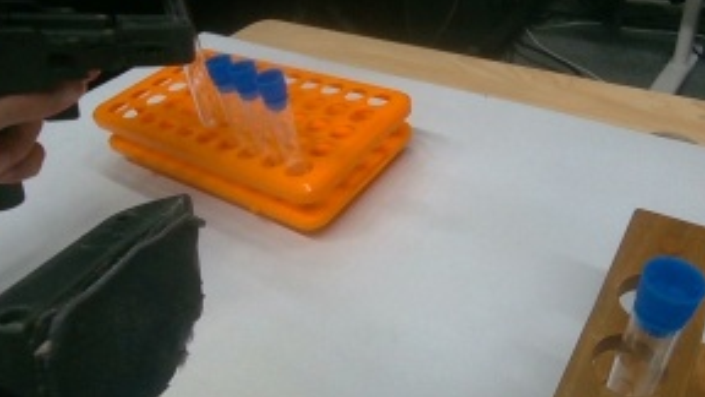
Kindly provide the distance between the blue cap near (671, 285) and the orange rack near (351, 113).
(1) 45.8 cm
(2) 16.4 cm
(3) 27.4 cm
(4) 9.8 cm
(3)
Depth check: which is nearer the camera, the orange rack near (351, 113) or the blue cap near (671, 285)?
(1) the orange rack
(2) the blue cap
(2)
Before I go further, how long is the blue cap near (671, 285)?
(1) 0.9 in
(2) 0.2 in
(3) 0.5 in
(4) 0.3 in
(1)
